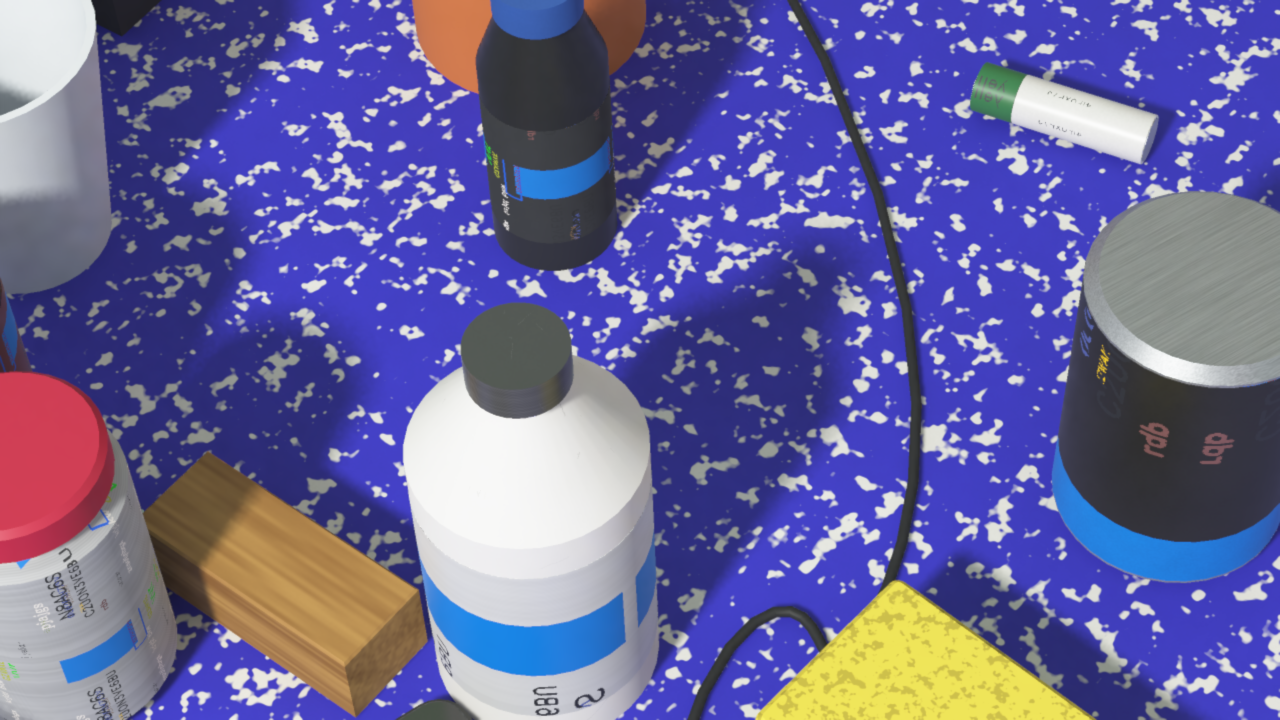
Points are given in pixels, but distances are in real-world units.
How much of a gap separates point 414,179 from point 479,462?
0.251m

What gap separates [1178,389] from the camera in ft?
2.515

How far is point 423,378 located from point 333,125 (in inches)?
4.87

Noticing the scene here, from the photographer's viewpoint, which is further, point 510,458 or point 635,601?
point 635,601

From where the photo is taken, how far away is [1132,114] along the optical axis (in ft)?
3.103

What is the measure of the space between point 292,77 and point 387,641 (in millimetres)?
266

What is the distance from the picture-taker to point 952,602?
33.25 inches

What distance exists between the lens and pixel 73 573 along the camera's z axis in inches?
29.77

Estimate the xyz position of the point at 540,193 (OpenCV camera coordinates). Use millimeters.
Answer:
(-33, -56, 901)

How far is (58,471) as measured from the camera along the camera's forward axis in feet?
2.456

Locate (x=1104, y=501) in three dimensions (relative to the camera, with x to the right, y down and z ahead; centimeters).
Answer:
(14.3, 4.4, 82.5)

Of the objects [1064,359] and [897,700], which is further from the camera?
[1064,359]

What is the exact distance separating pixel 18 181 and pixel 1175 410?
1.251ft

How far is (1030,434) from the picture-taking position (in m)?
0.884

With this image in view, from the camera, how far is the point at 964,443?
2.895ft

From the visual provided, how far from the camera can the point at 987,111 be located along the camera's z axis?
3.161 feet

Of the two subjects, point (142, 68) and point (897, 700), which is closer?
point (897, 700)
